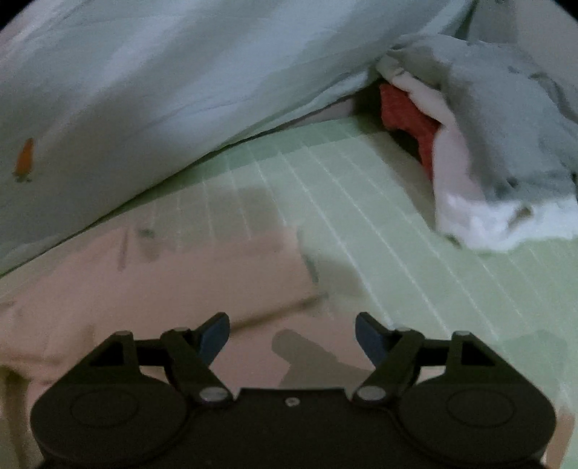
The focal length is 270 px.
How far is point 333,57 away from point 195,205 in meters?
0.249

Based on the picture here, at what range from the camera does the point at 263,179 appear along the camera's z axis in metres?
0.312

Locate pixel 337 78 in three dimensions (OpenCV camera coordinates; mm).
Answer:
(61, -238, 307)

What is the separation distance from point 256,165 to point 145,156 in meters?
0.144

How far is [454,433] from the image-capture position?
0.122ft

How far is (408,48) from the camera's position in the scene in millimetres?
220

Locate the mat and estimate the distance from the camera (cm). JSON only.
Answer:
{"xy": [397, 224], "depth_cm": 24.0}

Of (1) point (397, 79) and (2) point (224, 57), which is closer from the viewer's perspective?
(2) point (224, 57)

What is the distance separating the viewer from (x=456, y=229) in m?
0.199

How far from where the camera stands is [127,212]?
1.020 ft

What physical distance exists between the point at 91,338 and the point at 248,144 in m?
0.328

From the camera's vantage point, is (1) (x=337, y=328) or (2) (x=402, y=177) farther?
(2) (x=402, y=177)

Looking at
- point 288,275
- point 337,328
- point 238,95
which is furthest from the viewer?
point 238,95

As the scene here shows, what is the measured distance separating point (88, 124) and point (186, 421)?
0.308 metres

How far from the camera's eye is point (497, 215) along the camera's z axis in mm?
173

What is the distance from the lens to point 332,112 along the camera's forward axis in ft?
1.275

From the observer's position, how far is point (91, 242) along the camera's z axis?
0.925 feet

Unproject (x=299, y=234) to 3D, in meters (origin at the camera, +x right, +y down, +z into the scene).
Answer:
(0.006, -0.017, 0.246)
